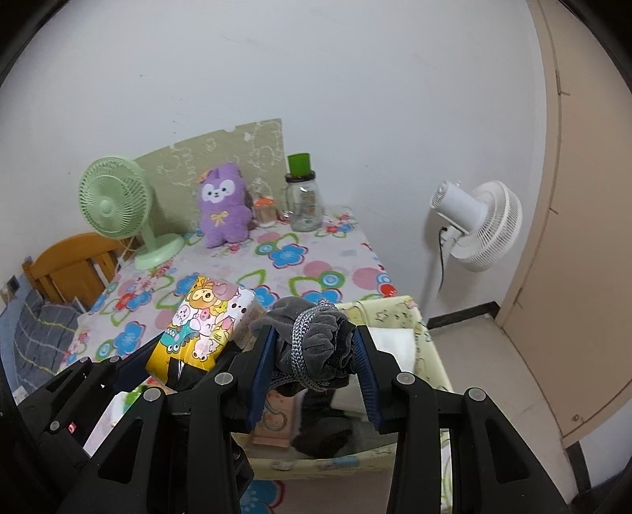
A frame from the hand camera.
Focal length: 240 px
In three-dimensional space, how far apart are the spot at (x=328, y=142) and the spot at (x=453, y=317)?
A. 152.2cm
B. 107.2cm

B.

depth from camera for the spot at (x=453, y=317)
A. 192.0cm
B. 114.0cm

B.

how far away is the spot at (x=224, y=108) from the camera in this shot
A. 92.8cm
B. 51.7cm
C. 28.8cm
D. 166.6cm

B.

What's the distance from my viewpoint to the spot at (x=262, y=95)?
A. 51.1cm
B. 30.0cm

A.

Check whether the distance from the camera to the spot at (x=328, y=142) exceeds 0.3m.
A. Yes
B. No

A.

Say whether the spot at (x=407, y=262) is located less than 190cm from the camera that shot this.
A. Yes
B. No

A.

